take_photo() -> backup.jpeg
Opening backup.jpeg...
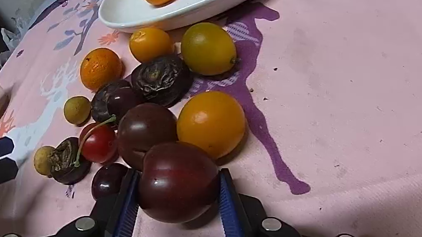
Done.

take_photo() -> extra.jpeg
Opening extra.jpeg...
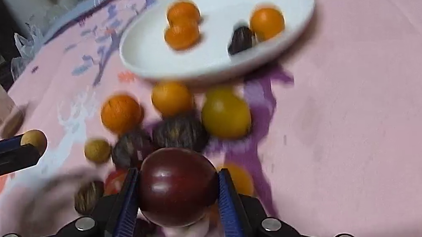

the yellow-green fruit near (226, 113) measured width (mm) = 39
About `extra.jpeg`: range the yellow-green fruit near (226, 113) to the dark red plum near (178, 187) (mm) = 96
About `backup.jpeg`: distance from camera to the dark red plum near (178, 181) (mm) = 106
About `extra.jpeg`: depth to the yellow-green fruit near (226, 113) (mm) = 189
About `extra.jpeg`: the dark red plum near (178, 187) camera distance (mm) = 105
